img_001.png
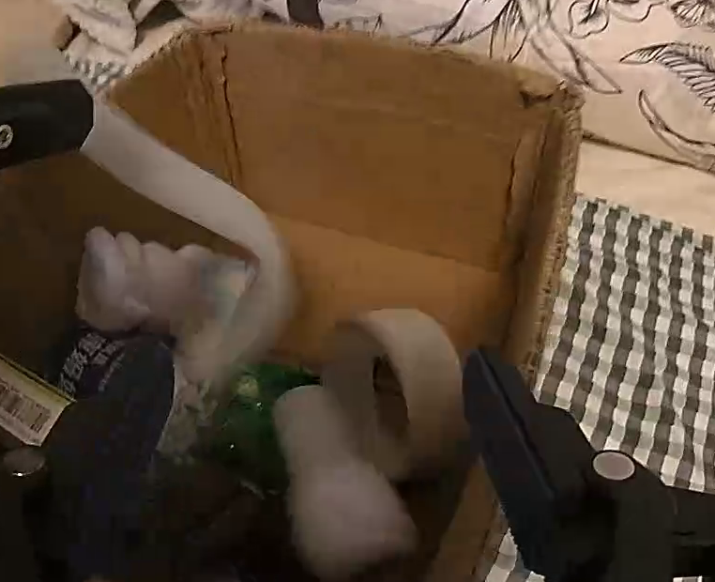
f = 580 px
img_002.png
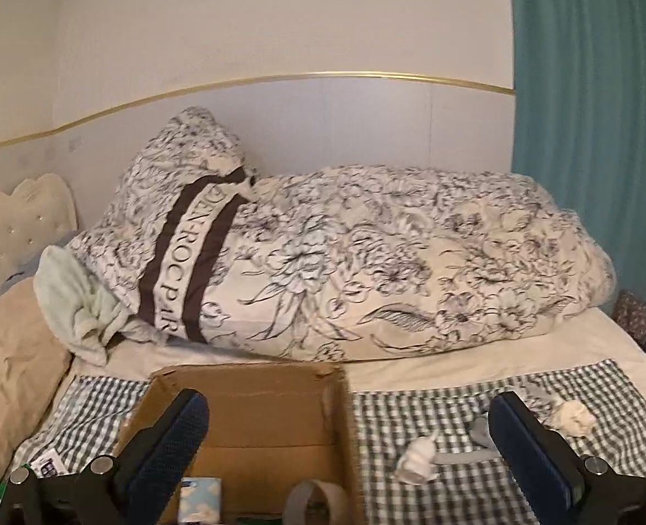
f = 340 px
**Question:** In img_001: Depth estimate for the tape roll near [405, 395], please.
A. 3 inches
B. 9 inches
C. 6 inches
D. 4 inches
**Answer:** B

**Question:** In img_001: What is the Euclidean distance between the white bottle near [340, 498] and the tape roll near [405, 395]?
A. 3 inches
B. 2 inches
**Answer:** B

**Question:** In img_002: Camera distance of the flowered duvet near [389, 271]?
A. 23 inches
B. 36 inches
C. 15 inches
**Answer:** A

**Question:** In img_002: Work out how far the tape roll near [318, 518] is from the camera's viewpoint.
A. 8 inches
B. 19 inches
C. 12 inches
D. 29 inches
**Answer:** C

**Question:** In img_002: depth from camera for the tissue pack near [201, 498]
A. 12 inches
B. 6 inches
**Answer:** A

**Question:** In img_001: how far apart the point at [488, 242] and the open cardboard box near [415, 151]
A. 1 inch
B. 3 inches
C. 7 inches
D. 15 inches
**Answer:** B

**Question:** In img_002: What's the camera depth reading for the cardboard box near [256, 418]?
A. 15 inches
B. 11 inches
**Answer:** A

